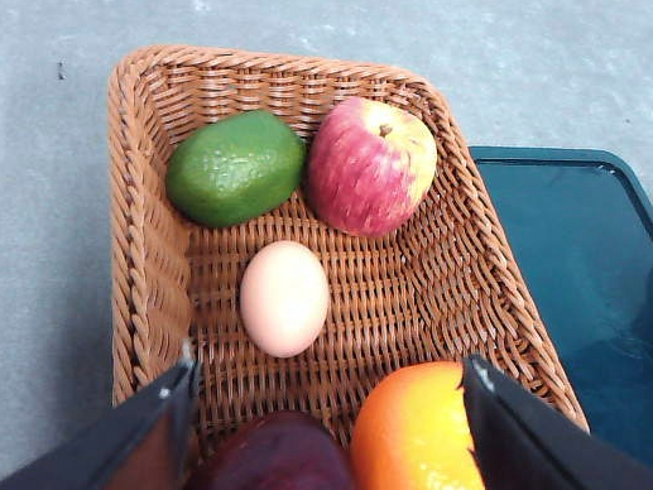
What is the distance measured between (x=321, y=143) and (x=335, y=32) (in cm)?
20.4

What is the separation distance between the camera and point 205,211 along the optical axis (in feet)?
0.966

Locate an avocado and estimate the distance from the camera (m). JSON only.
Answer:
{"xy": [234, 167], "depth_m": 0.286}

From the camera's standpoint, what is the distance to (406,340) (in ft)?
1.051

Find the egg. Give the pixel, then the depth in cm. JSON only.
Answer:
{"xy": [283, 297], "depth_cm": 27.1}

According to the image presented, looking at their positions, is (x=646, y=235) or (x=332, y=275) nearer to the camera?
(x=332, y=275)

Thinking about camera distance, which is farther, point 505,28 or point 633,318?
point 505,28

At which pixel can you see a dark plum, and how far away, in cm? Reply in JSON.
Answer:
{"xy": [275, 485], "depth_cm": 20.4}

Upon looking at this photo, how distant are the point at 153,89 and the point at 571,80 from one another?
0.392 metres

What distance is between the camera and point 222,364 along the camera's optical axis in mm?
286

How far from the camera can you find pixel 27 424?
258mm

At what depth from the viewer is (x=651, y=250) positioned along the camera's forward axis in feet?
1.392

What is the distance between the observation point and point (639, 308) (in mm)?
389

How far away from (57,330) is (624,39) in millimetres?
601

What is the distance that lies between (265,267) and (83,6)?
26.3 cm

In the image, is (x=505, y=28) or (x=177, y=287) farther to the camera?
(x=505, y=28)

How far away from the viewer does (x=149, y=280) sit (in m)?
0.246

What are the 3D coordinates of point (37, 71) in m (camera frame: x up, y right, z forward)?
(0.110, -0.183, 0.367)

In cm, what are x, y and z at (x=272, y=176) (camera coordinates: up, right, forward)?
(3.6, -2.9, 30.1)

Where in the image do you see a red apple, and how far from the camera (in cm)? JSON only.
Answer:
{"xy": [370, 167], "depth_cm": 29.4}

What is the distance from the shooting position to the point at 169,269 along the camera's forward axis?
0.910 ft
